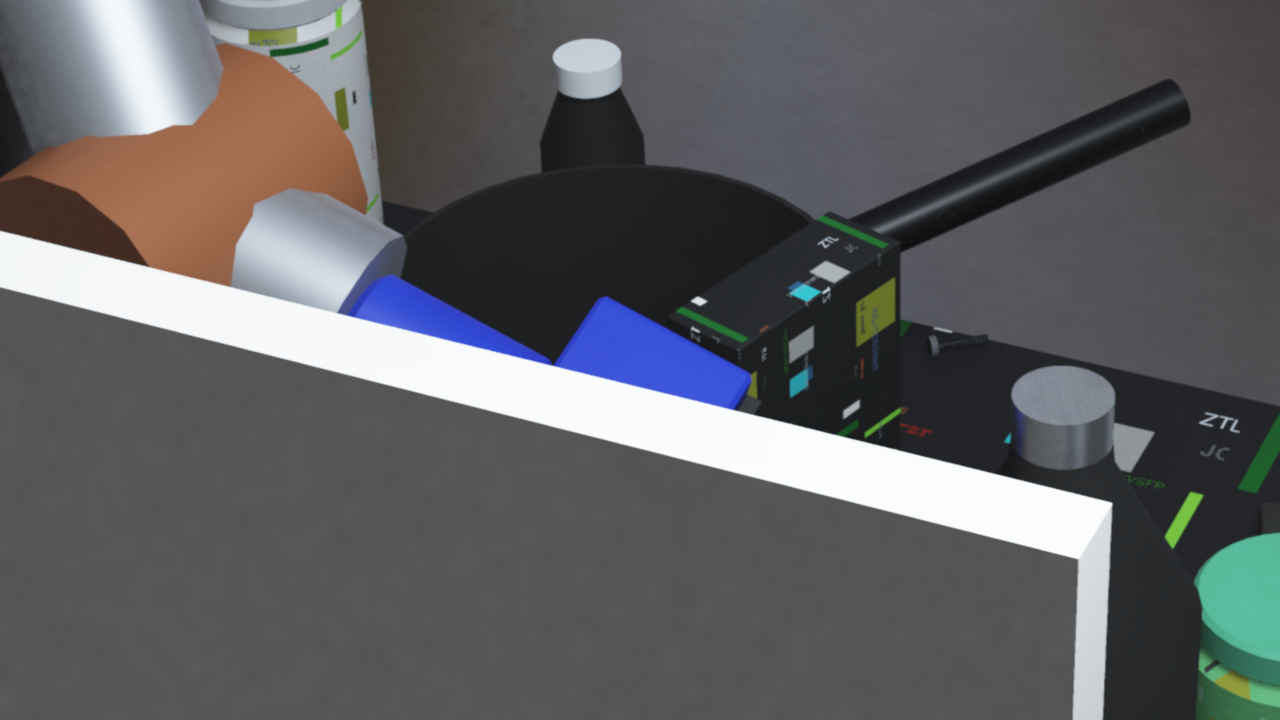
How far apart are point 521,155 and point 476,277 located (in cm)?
195.0

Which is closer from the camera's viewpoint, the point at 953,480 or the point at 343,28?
the point at 953,480

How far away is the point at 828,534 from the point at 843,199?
263.7 centimetres

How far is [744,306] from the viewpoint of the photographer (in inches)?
49.91

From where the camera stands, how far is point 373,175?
163.8cm

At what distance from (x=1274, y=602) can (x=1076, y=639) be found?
54.3 cm

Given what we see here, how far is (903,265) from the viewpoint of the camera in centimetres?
325.0

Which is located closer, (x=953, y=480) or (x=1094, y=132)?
(x=953, y=480)

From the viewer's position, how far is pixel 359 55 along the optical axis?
62.92 inches

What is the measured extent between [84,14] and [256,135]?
6.7 centimetres

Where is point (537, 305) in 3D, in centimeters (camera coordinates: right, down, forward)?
(-4.5, -2.4, 152.6)

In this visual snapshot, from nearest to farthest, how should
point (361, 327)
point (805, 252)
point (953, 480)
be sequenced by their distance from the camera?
point (953, 480) < point (361, 327) < point (805, 252)

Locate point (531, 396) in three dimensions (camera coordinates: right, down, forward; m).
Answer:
(-0.024, 0.008, 0.753)

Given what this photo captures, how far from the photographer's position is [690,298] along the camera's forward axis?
1.525 m

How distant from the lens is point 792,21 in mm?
3644

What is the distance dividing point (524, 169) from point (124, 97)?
231.9 centimetres

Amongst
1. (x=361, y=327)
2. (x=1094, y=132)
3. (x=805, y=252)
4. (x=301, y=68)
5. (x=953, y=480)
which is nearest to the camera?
(x=953, y=480)

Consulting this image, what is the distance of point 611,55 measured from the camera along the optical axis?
4.983 feet

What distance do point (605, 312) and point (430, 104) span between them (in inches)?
95.49

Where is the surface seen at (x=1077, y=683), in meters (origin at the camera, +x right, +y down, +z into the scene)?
(0.091, 0.067, 0.719)

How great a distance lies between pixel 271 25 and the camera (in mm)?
1562

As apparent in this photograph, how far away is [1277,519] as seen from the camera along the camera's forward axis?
1.446 meters

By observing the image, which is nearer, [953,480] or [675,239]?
[953,480]
